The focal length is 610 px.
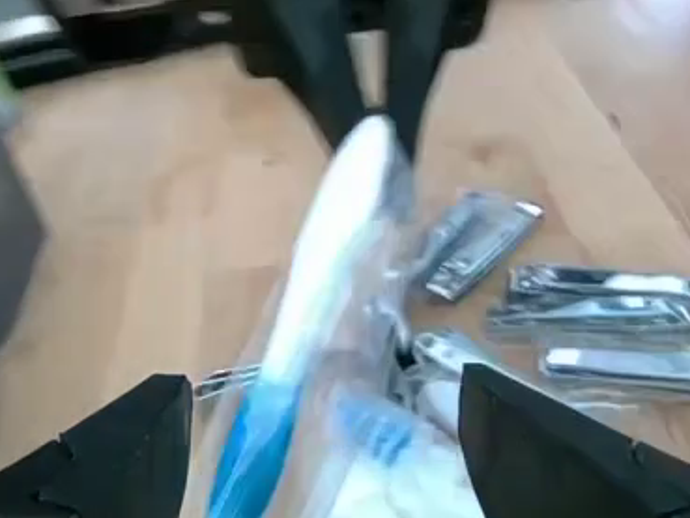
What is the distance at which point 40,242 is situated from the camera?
0.36 meters

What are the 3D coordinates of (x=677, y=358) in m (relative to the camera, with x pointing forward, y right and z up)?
(0.251, 0.128, -0.039)

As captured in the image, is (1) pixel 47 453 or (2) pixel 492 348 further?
(2) pixel 492 348

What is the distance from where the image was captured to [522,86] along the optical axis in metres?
0.41

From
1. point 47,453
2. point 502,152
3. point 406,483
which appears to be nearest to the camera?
point 47,453

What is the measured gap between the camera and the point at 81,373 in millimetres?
289

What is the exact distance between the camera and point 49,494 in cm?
5.7

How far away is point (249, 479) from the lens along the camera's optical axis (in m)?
0.11

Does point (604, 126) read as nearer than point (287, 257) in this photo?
No

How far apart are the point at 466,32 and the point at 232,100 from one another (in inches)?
12.04

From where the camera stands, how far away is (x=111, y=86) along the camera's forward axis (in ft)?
1.65

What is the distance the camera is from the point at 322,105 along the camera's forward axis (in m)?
0.14

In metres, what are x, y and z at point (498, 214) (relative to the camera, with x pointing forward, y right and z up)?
(0.322, 0.077, 0.022)

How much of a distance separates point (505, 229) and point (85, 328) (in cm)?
22.4

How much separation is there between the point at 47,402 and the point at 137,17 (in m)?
0.19

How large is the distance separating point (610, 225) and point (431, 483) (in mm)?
173

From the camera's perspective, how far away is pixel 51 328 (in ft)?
1.03

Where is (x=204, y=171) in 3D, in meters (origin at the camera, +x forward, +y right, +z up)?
(0.394, -0.093, 0.058)

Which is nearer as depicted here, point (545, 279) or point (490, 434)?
point (490, 434)

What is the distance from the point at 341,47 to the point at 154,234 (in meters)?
0.24

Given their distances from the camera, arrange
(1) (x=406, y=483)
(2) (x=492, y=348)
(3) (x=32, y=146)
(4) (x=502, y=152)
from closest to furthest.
(1) (x=406, y=483)
(2) (x=492, y=348)
(4) (x=502, y=152)
(3) (x=32, y=146)

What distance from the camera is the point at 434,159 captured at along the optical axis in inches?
14.46

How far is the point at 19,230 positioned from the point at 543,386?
29.3 cm
